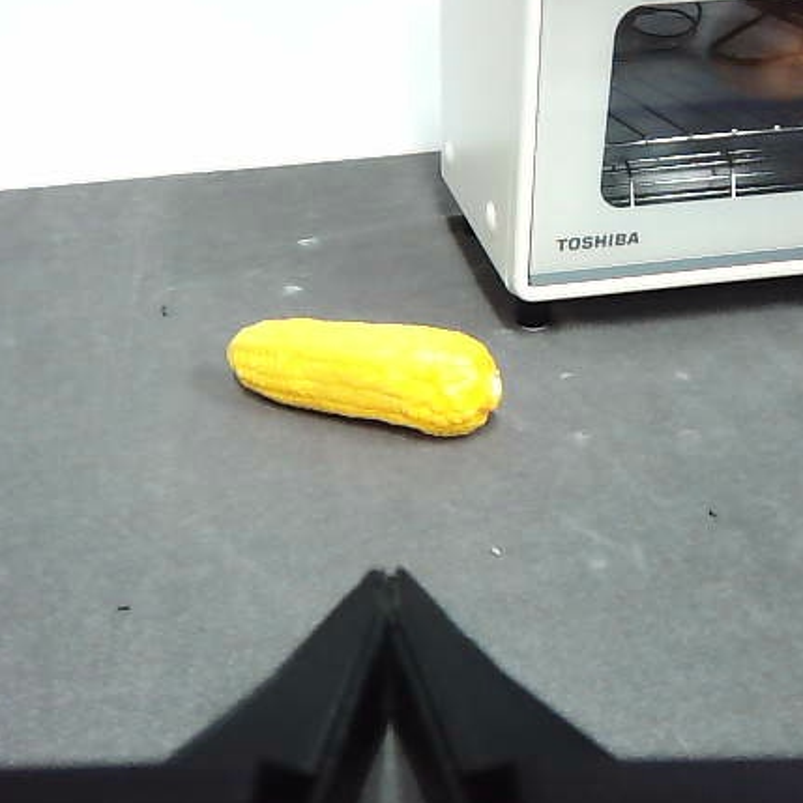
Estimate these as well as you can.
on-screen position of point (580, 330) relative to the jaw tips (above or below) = above
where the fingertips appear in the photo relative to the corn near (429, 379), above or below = below
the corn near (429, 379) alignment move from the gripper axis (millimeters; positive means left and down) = [-17, 34]
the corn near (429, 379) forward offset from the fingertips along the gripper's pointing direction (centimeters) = 23
